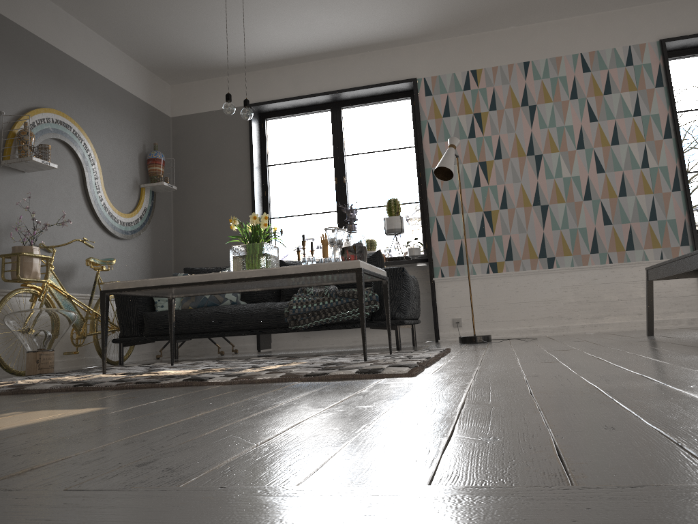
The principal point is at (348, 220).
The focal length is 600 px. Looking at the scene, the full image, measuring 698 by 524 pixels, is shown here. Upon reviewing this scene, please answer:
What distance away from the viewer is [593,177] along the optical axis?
5.57 meters

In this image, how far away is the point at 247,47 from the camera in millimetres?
6026

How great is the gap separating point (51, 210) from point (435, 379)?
388 cm

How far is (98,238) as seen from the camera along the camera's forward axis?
5290mm

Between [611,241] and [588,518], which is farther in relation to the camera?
[611,241]

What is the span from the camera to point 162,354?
6068 mm

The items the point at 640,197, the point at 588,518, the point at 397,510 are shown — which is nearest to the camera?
the point at 588,518

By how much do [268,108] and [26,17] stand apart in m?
2.50

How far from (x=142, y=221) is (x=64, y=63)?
162 cm

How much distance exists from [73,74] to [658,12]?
5335 mm

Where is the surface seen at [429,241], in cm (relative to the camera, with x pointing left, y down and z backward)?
(-77, 20, -581)

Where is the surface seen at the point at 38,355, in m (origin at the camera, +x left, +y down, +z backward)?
(1.99, 0.86, -3.86)

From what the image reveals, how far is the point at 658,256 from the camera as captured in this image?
5333 millimetres

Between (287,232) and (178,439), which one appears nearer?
(178,439)

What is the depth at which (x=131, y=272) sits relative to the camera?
573 centimetres

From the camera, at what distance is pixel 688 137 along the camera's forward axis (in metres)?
34.3

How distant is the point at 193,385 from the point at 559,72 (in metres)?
4.80

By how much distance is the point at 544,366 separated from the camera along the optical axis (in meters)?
2.23

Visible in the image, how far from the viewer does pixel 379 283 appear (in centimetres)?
424

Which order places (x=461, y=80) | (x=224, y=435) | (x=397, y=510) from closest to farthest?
(x=397, y=510) < (x=224, y=435) < (x=461, y=80)

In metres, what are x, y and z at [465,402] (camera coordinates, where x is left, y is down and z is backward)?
(-0.27, 0.42, -1.39)

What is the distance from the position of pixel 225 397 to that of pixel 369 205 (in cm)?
3639

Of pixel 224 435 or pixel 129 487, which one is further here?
pixel 224 435
